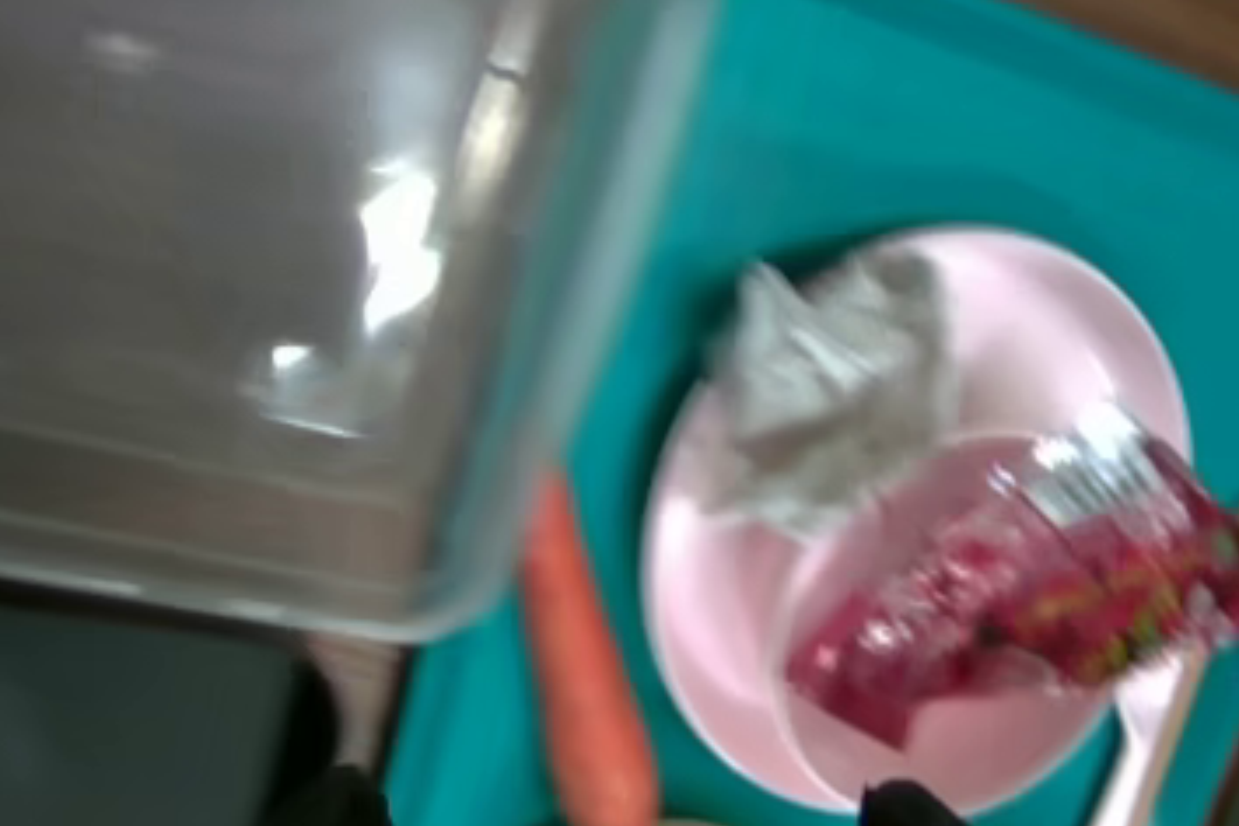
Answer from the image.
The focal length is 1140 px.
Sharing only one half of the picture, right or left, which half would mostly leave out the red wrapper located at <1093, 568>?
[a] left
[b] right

[a] left

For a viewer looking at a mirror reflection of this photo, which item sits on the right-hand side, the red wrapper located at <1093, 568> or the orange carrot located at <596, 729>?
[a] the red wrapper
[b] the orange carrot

[b] the orange carrot

